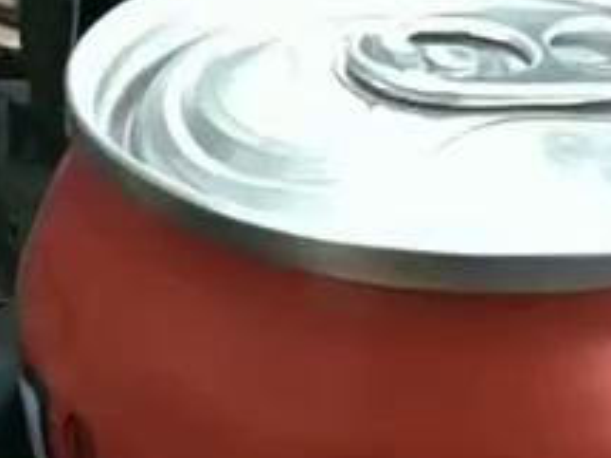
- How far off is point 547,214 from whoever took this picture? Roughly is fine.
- 6 centimetres.
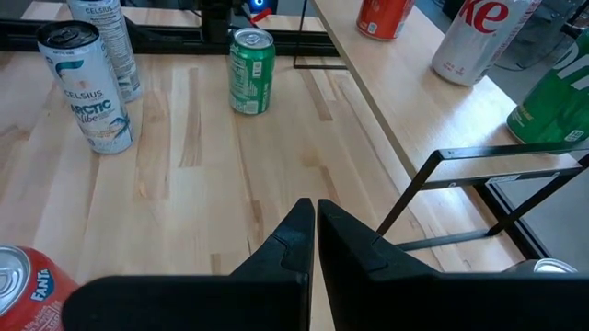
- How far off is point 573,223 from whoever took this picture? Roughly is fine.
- 157 centimetres.
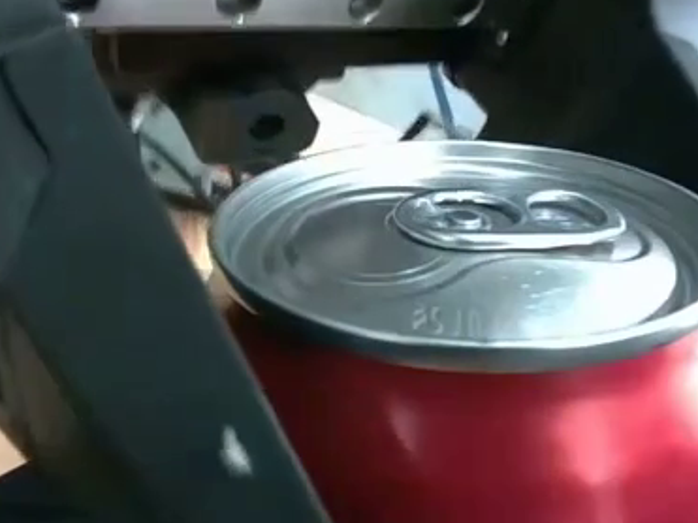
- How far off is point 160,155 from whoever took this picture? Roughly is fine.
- 43 centimetres.
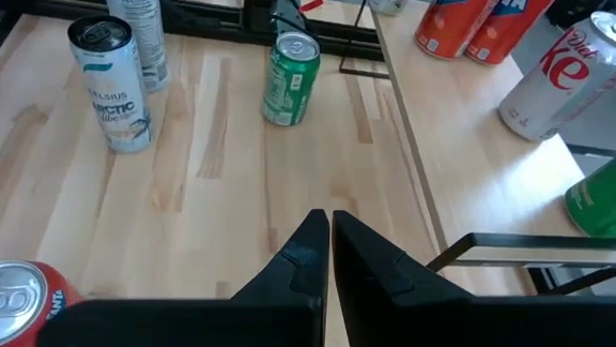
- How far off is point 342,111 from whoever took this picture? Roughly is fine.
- 56 centimetres.
